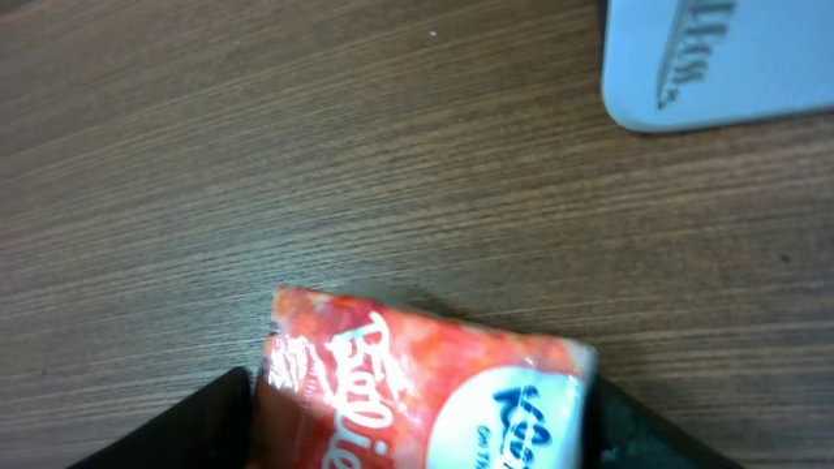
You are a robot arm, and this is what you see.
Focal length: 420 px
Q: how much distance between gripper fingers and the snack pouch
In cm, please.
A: 1.8 cm
